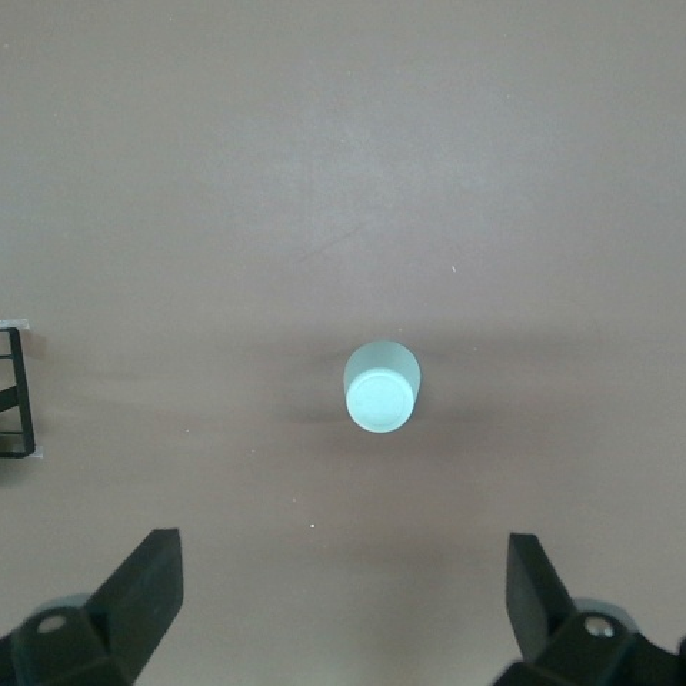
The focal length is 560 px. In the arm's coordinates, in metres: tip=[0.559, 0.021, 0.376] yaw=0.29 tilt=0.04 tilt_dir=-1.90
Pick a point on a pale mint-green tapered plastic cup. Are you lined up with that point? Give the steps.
Pale mint-green tapered plastic cup: at (380, 370)
Going straight down, the gripper lands at: (378, 363)
Error right in the image ≈ 0.002 m
Error up in the image ≈ -0.005 m
Image right, in the arm's axes = (cos(yaw), sin(yaw)) = (cos(0.29), sin(0.29)) = (0.958, 0.286)
Image up, in the arm's axes = (-sin(yaw), cos(yaw)) = (-0.286, 0.958)
Move = error right × image right + error up × image up = 0.002 × (0.958, 0.286) + (-0.005) × (-0.286, 0.958) = (0.003, -0.004) m
Goal = tip + move = (0.559, 0.021) + (0.003, -0.004) = (0.562, 0.017) m
Distance to move = √(0.003² + (-0.004)²) = 0.005 m
Lined up (within 0.02 m)? 0.005 < 0.02, so yes
